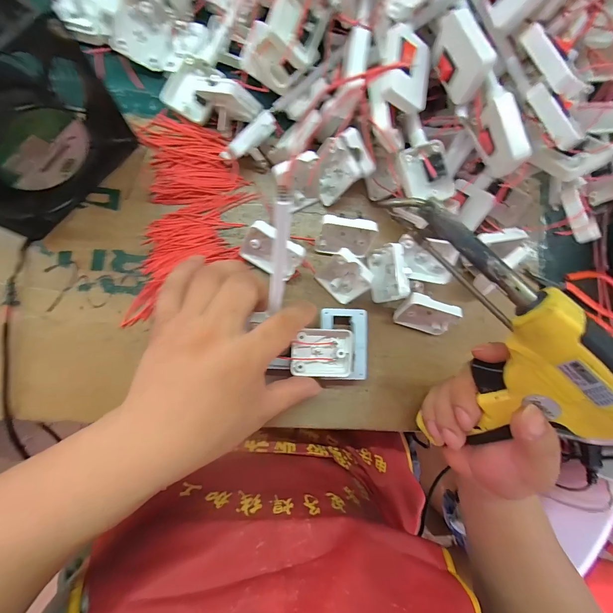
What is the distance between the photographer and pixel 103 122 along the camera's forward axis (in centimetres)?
25.4

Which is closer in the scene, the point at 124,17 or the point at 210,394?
the point at 210,394

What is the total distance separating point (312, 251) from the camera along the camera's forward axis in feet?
0.940

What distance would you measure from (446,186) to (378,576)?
1.012 ft

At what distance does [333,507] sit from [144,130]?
1.232 ft

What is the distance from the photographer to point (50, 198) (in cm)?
24.1

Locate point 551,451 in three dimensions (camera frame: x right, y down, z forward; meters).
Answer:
(0.152, 0.090, 0.197)

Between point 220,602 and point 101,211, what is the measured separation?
0.304 m

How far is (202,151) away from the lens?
27.8 centimetres

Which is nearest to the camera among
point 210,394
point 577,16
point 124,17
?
point 210,394

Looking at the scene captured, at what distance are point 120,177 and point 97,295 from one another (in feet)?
0.341

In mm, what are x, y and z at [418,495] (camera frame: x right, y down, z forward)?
(130, 220, 366)

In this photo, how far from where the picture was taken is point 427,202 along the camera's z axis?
0.190 m

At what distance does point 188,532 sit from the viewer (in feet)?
0.813

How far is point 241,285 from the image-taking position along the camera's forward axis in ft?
0.668

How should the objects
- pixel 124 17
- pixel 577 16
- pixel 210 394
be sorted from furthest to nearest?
pixel 124 17, pixel 577 16, pixel 210 394

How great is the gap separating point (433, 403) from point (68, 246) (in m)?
0.326

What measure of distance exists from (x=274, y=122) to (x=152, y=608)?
0.364 m

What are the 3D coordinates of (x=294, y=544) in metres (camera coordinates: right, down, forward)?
(-0.009, 0.181, 0.240)

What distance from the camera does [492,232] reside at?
283 millimetres

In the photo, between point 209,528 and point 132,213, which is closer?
point 209,528

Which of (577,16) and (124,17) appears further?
(124,17)

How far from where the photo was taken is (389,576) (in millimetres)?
235
